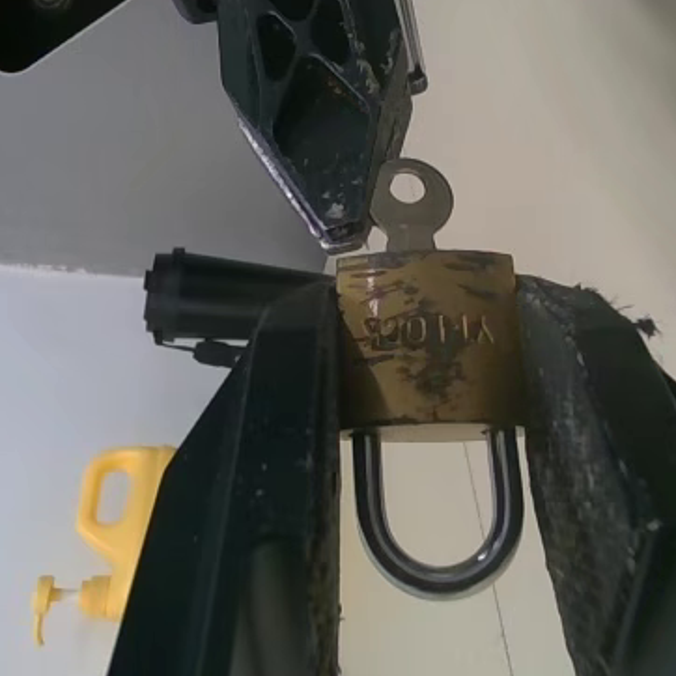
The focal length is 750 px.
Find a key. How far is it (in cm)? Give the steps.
Position in the image: (404, 206)
Opposite edges: (372, 204), (452, 204)
Apparent span = 452 - 372 = 80 px
True span: about 1.1 cm
Distance from the camera = focal length * true span / apparent span = 750 * 1.1 / 80 = 10.3 cm
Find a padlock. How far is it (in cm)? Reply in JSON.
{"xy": [424, 342], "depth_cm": 8.9}
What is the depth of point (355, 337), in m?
0.091
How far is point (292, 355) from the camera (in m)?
0.078
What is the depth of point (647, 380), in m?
0.070
